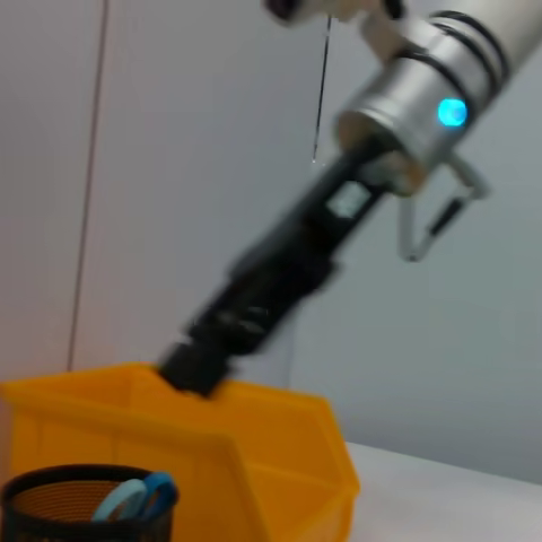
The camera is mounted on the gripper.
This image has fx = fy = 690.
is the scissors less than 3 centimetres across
Yep.
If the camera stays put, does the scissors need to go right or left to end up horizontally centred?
Right.
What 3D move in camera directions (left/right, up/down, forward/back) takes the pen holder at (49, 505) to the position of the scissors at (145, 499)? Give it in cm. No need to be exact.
Right 6 centimetres / up 1 centimetre / back 4 centimetres.
